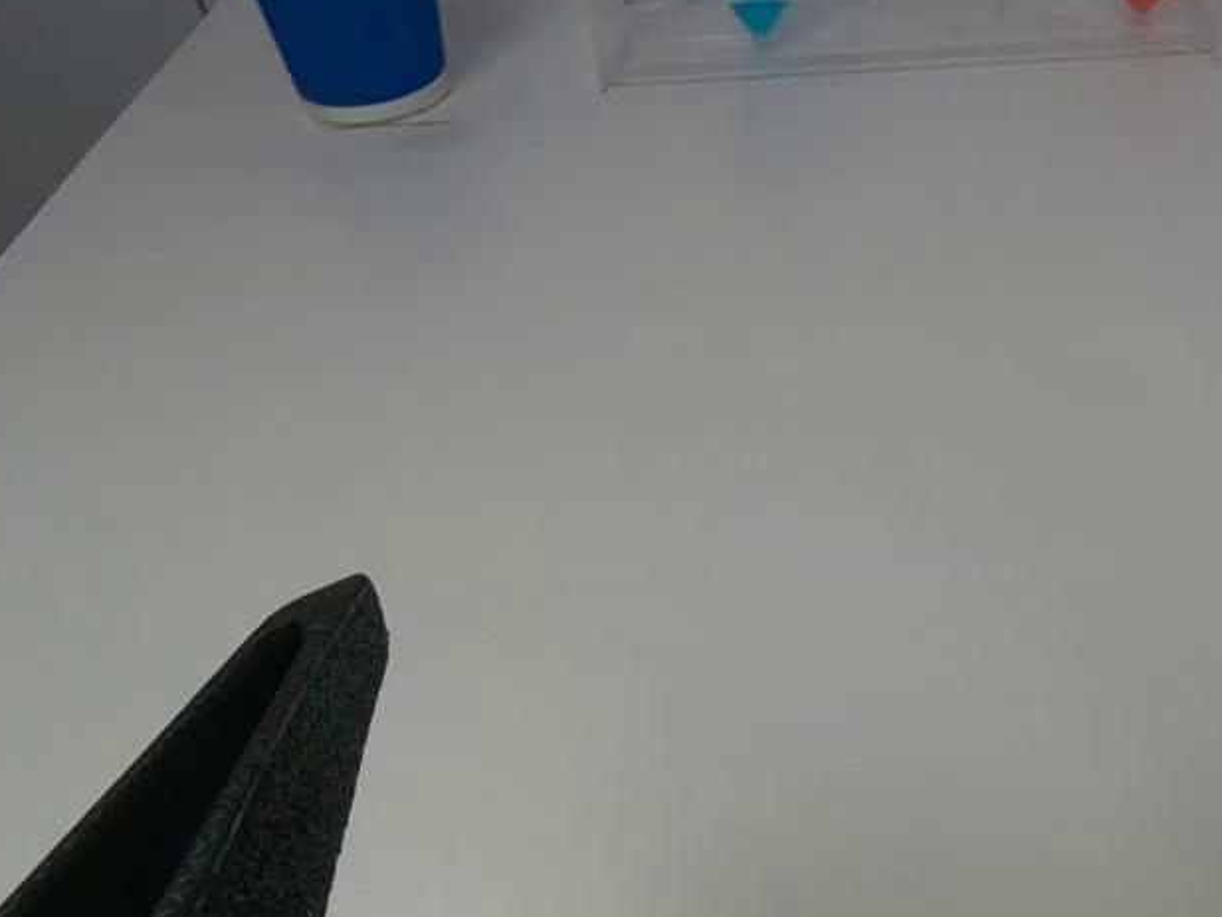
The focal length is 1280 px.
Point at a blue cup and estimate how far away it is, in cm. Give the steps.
Pixel: (353, 78)
Edge pixels: (272, 35), (442, 35)
Apparent span = 442 - 272 = 170 px
Actual span ≈ 6.2 cm
Distance from the camera = focal length * actual span / apparent span = 1280 * 6.2 / 170 = 46.7 cm
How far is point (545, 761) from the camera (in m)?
0.265
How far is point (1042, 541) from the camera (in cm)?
30.3
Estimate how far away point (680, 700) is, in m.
0.275
